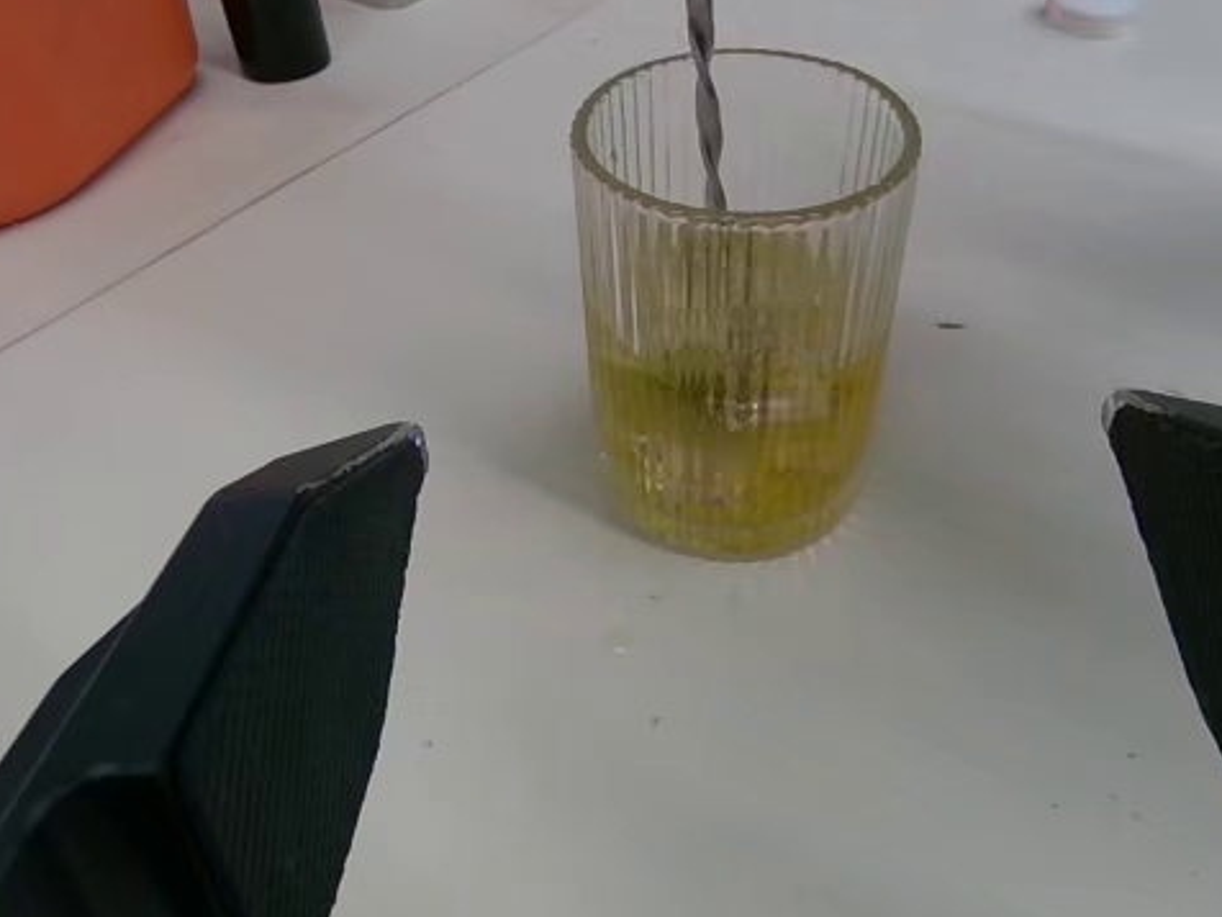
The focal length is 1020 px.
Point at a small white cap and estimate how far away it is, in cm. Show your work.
Location: (1089, 8)
Edge pixels: (1043, 10), (1138, 10)
Apparent span = 1138 - 1043 = 95 px
Physical span ~ 3.9 cm
Depth = focal length * physical span / apparent span = 1020 * 3.9 / 95 = 41.9 cm
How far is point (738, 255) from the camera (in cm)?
18.4
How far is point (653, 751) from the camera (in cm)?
19.7
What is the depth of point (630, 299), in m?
0.197
